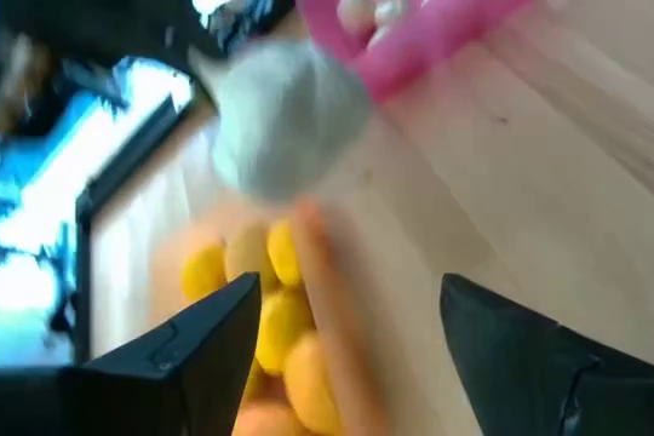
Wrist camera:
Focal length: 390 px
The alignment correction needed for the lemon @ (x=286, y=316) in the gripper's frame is 1.4 inches to the left and 4.8 inches down.
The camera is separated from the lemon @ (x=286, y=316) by 12.2 inches.
